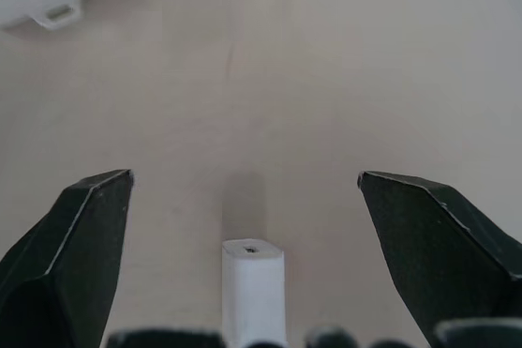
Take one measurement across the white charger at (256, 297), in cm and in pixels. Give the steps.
Actual span ≈ 2.9 cm
Endpoints: (222, 299), (284, 297)
Span in the image = √((284 - 222)² + (299 - 297)²) = 62 px
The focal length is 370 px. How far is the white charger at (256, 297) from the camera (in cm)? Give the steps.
Distance = focal length · actual span / span in the image = 370 · 2.9 / 62 = 17.3 cm
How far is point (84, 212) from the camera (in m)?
0.07
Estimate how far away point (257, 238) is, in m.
0.19
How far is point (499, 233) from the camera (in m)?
0.06
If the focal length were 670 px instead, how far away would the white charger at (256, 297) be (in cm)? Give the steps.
Distance = focal length · actual span / span in the image = 670 · 2.9 / 62 = 31.3 cm
